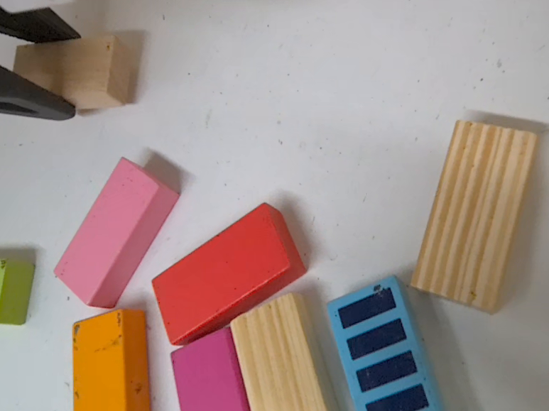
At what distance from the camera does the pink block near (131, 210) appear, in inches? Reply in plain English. Roughly 8.5 in.
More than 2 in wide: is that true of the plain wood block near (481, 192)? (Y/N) N
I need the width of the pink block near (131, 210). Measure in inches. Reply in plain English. 1.3 in or so.
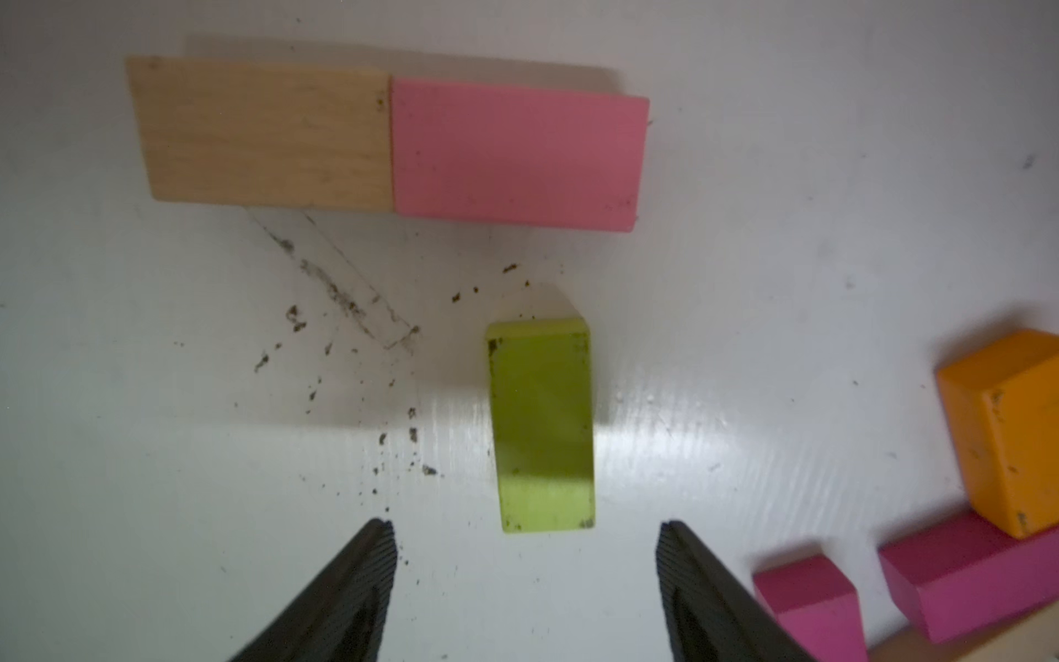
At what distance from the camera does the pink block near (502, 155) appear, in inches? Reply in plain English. Roughly 3.4 in.
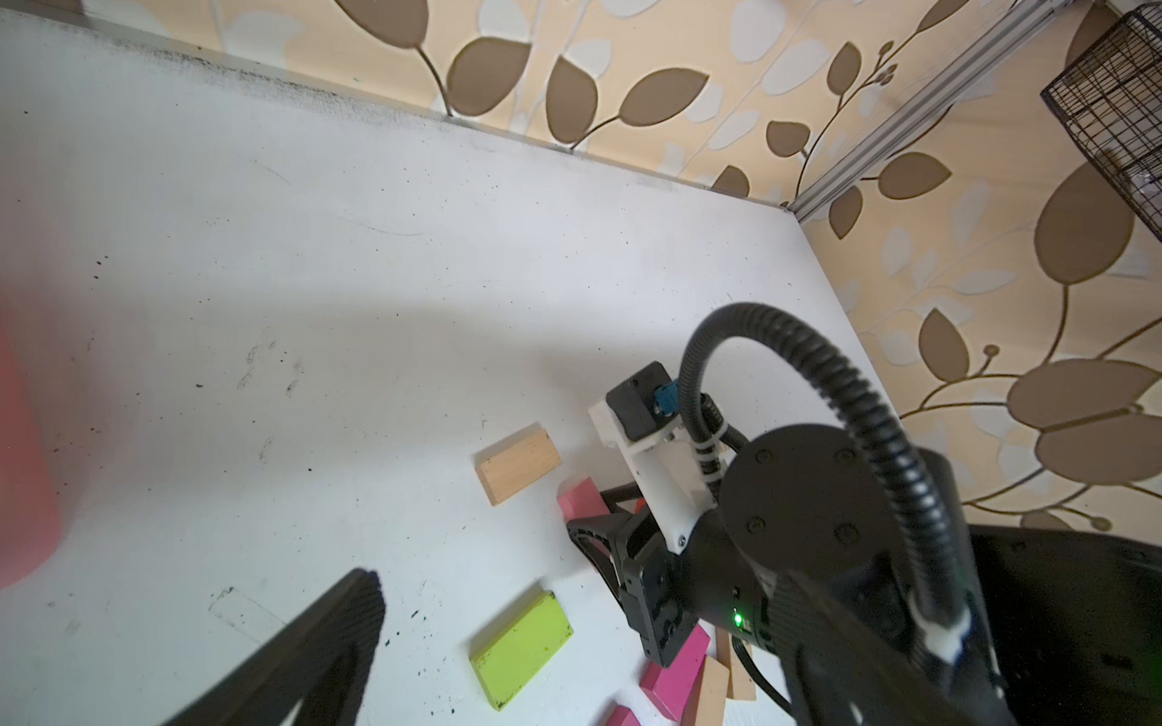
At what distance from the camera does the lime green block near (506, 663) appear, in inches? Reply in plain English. Roughly 9.6 in.
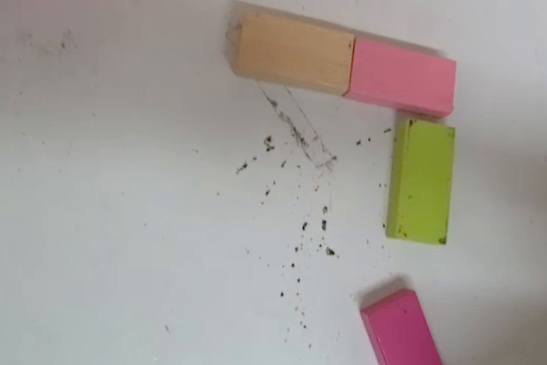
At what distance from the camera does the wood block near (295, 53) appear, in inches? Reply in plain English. Roughly 10.8 in.
